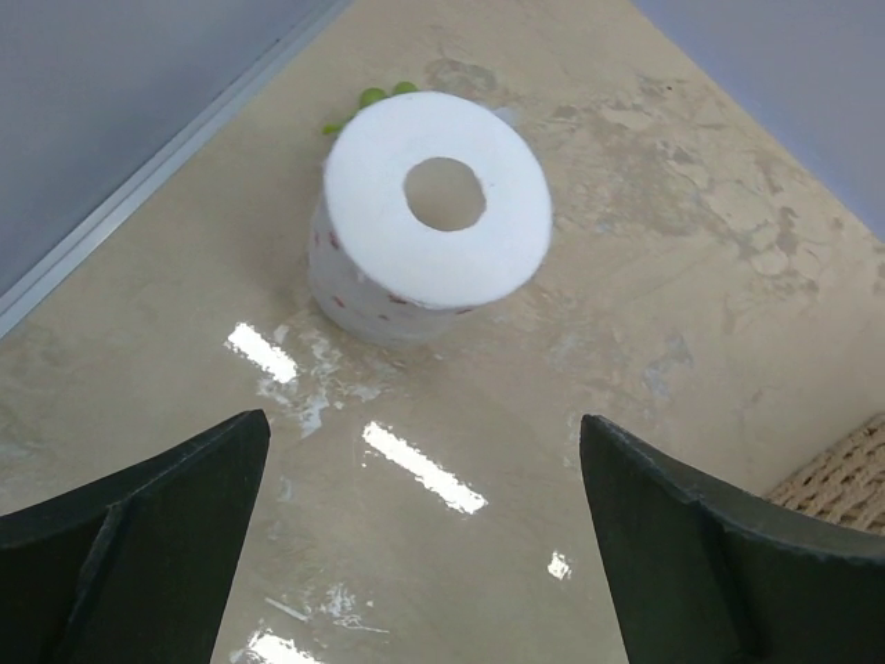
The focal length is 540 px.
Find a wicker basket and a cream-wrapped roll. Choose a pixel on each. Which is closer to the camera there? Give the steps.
Wicker basket: pixel (840, 487), depth ≈ 38.2 cm
Cream-wrapped roll: pixel (434, 215), depth ≈ 25.0 cm
Comparison: 25.0 < 38.2
Answer: cream-wrapped roll
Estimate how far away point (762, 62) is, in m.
0.467
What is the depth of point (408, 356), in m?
0.348
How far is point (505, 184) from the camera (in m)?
0.260
